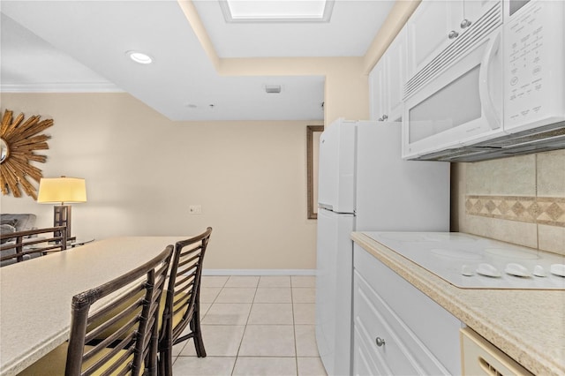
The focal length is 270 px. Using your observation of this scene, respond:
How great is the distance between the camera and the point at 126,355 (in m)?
0.86

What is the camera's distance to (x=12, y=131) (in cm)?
371

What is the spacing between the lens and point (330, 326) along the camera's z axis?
62.5 inches

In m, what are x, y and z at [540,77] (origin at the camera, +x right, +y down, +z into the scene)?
(0.66, -0.28, 0.69)

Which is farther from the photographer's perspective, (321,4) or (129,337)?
(321,4)

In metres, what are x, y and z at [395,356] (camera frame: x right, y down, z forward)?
(0.38, 0.57, 0.92)

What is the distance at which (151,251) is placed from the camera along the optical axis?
169 centimetres

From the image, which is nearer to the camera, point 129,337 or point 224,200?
point 129,337

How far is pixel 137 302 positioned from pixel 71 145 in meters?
3.96

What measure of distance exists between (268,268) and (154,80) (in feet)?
8.75

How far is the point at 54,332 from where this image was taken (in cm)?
73

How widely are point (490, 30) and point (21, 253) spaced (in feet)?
8.30

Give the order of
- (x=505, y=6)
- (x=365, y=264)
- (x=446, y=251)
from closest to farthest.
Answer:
(x=505, y=6)
(x=446, y=251)
(x=365, y=264)

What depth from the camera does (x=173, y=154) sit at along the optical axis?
3.81 meters

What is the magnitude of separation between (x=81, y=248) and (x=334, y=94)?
2131mm

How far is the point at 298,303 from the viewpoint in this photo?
2848mm

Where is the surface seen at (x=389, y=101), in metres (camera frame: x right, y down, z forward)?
(0.70, -0.56, 1.76)

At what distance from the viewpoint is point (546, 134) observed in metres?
0.82

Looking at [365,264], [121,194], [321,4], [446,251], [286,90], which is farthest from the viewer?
[121,194]

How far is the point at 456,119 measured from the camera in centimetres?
102

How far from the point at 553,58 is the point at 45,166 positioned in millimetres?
5017

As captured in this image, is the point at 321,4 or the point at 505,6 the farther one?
the point at 321,4

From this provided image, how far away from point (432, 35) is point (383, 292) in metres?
1.16
